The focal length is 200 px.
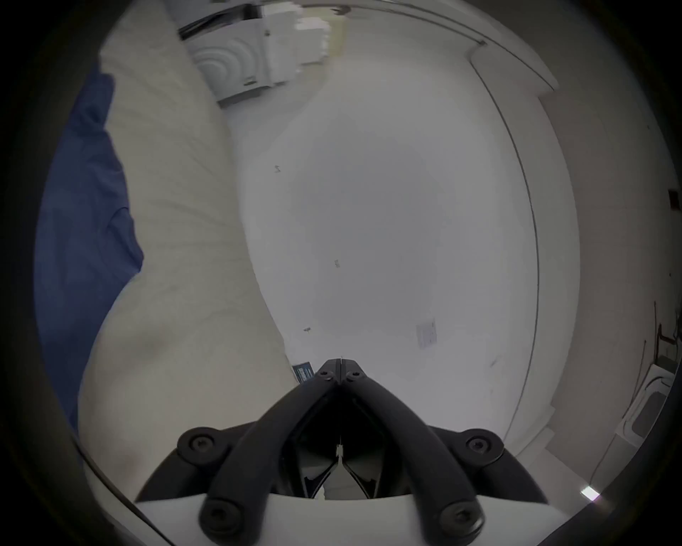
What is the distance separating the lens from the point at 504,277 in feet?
4.654

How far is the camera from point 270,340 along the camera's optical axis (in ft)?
3.073

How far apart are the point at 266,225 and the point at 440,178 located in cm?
122.8

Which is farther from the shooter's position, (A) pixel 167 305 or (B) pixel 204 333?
(B) pixel 204 333

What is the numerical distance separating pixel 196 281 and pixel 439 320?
145.6 centimetres

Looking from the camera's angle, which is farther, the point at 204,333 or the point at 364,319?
the point at 364,319

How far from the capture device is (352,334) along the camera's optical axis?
1.243 m

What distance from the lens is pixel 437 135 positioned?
3.930 ft

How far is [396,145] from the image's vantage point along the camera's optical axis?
1160 mm

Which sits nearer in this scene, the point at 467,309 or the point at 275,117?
the point at 275,117

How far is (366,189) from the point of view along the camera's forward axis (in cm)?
116.3

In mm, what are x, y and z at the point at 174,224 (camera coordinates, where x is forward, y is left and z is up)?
(344, 380, 112)

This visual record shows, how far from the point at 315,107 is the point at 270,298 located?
4.232 ft

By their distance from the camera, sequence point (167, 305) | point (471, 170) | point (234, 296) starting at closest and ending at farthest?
point (167, 305) → point (234, 296) → point (471, 170)

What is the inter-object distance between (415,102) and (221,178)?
152.8 cm

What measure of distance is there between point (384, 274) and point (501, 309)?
1251 millimetres

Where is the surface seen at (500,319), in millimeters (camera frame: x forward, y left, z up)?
(1459, -1470, -425)

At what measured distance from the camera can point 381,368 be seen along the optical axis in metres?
1.302

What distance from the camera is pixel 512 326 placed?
150.3 cm

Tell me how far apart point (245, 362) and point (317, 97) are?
1584mm

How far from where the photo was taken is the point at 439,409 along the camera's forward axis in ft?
4.710

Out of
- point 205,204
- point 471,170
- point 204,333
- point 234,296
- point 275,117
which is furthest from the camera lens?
point 471,170

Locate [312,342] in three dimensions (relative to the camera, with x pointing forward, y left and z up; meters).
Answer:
(1.206, 0.183, -0.432)
